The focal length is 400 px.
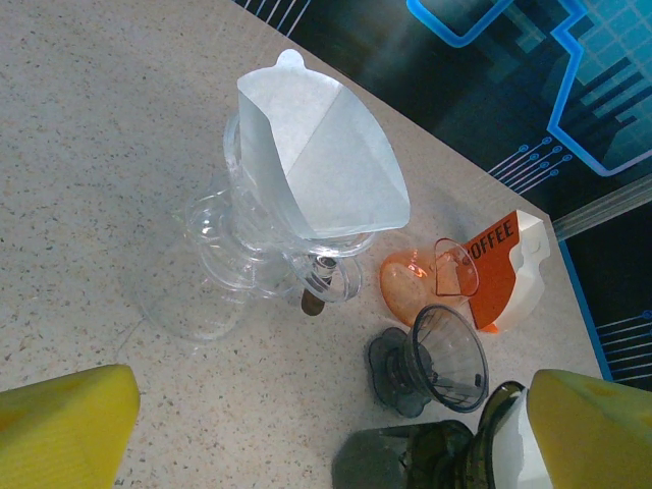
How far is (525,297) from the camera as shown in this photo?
53.8 centimetres

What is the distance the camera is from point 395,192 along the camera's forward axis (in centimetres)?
23.0

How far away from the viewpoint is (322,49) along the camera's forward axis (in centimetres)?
64.6

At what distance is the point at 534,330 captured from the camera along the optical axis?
66.5 cm

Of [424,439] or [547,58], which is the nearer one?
[424,439]

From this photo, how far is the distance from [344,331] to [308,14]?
48.1cm

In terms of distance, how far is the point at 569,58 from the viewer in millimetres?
641

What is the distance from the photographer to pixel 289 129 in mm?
234

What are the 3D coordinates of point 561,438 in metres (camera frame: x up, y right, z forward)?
(-0.040, 0.049, 0.081)

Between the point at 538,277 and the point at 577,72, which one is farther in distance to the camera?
the point at 577,72

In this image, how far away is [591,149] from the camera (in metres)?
0.790

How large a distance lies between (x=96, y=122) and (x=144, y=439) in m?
0.281

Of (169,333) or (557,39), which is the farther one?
(557,39)

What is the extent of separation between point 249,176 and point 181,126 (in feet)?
0.920

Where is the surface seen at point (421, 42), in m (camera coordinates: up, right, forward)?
(0.323, 0.153, 0.631)

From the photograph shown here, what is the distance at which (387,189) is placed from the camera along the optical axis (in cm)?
22.9

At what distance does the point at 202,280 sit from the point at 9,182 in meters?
0.165

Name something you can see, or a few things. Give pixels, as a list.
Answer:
- glass vessel [199, 290]
